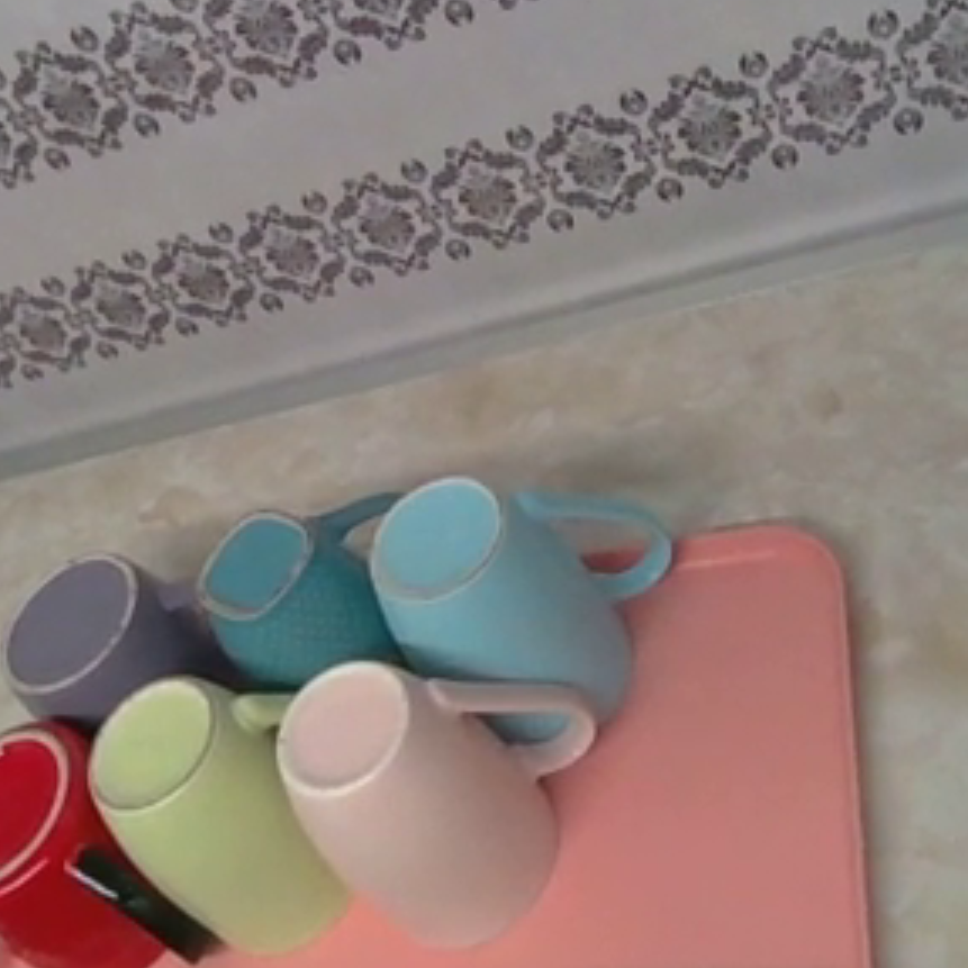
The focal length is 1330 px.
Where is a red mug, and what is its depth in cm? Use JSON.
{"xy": [21, 858], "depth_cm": 51.3}
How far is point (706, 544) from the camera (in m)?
0.566
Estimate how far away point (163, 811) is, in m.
0.479
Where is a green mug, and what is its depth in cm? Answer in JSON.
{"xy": [180, 774], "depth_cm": 48.1}
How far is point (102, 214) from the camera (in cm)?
74.3
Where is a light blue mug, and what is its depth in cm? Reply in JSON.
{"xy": [487, 598], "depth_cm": 48.4}
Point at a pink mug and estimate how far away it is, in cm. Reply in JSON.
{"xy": [419, 807], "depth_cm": 45.4}
